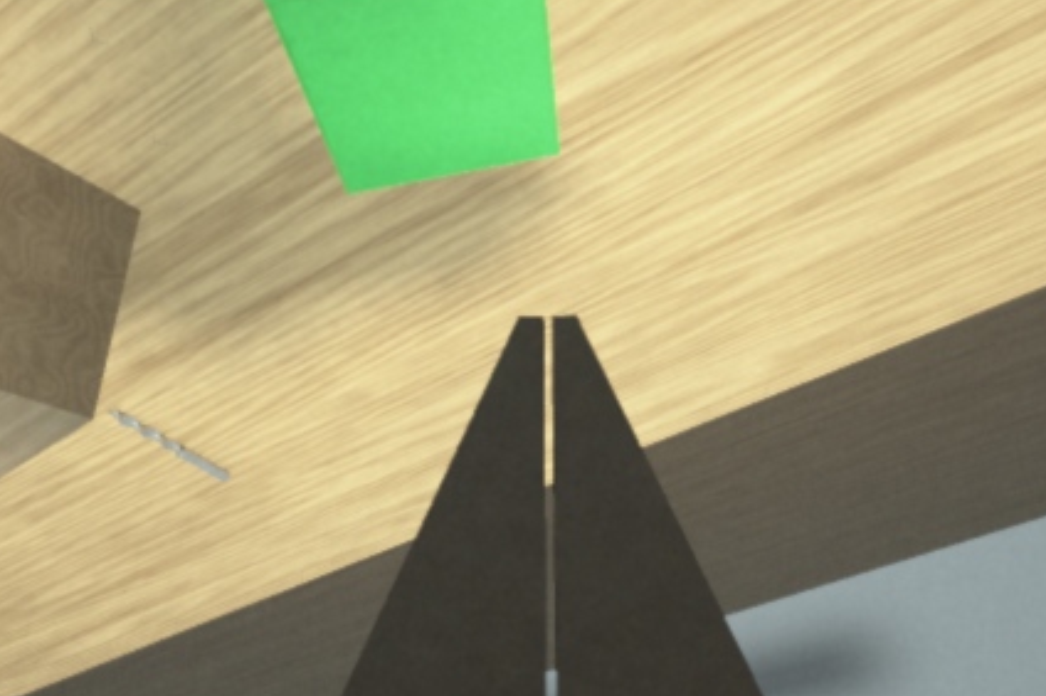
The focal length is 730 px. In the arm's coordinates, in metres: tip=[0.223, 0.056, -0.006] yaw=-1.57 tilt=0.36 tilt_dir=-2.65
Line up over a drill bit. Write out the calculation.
Drill bit: pixel (171, 445)
Spot straight below the gripper: (495, 100)
Gap right in the picture ≈ -0.134 m
Gap up in the picture ≈ -0.179 m
Picture right, in the arm's axes = (cos(yaw), sin(yaw)) = (cos(-1.57), sin(-1.57)) = (0.001, -1.000)
Picture up, in the arm's axes = (-sin(yaw), cos(yaw)) = (1.000, 0.001)
Move = gap right × picture right + gap up × picture up = -0.134 × (0.001, -1.000) + (-0.179) × (1.000, 0.001) = (-0.179, 0.134) m
Target = tip + move = (0.223, 0.056) + (-0.179, 0.134) = (0.044, 0.190) m
Distance to move = √((-0.179)² + 0.134²) = 0.224 m
Lined up before moving (within 0.02 m)? 0.224 ≥ 0.02, so no
